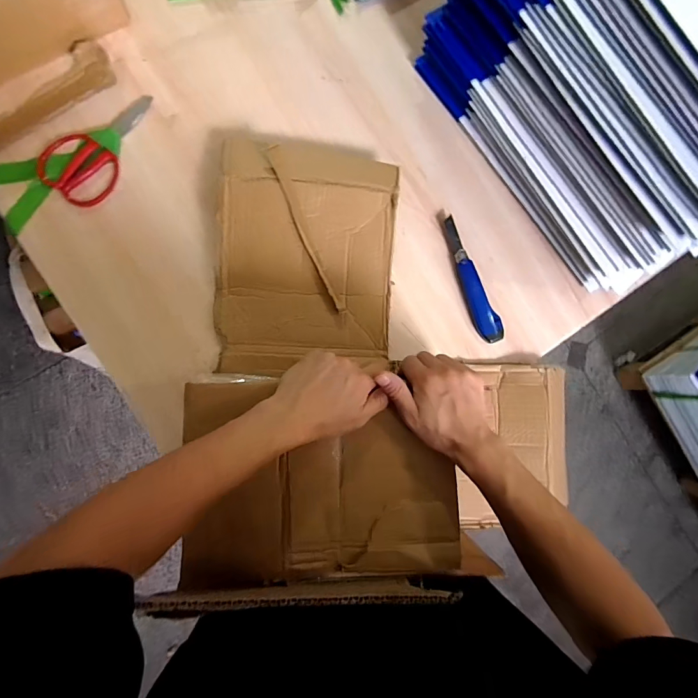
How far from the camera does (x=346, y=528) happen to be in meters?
0.436

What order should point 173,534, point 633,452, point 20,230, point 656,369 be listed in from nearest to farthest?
1. point 173,534
2. point 20,230
3. point 656,369
4. point 633,452

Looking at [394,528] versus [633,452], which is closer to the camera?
[394,528]

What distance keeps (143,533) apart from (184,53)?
65.1 cm

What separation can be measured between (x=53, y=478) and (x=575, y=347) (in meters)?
1.851

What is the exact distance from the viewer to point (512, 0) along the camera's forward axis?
45.6cm

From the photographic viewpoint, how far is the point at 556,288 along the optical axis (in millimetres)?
651

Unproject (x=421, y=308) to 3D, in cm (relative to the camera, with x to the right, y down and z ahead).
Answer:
(11.3, -6.3, 61.2)

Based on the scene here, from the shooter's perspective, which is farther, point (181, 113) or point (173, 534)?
point (181, 113)

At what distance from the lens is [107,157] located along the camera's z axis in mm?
550

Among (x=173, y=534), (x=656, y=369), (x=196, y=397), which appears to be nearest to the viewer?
(x=173, y=534)

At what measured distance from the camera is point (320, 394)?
39.7 cm

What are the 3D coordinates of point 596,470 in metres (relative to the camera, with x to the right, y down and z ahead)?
(0.895, 0.439, 1.413)

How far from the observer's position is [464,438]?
1.338 ft

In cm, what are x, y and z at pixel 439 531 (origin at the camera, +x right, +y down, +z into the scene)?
(10.3, 20.6, 44.2)

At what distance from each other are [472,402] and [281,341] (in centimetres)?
28.9

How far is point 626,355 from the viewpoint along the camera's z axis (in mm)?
1519

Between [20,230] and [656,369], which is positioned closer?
[20,230]

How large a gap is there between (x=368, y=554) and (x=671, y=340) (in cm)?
165.7

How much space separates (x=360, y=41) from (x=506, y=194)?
0.338 m

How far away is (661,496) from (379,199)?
1.654m

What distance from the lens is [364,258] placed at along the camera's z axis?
0.586 meters

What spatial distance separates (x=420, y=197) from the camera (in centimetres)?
62.3
